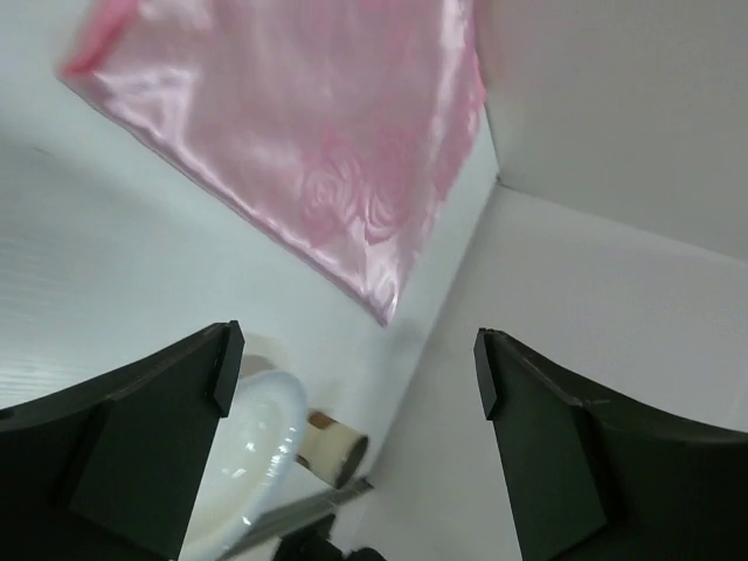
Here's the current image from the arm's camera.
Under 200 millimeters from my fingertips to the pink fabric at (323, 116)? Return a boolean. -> false
